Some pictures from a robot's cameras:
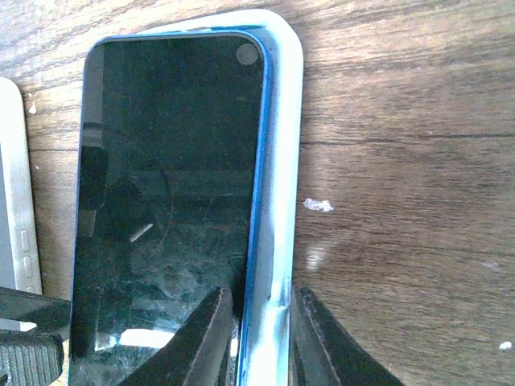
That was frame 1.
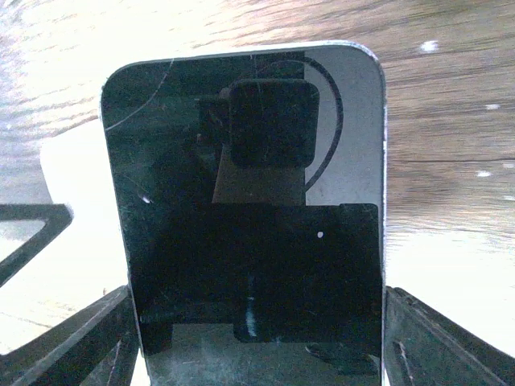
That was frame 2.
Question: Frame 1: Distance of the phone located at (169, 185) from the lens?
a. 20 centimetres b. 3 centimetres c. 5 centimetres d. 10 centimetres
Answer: d

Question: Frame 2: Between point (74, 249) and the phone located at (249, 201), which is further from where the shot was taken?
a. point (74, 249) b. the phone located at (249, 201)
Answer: a

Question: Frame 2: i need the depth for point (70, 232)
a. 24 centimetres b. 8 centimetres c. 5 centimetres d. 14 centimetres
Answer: a

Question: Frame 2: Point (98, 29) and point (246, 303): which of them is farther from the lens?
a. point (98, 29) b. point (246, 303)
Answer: a

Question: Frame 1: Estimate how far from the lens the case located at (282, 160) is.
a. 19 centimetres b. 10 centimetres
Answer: b

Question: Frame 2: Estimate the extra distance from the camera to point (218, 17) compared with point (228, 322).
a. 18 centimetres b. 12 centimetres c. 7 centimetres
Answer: c

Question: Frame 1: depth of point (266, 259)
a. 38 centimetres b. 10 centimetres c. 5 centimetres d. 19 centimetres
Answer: b

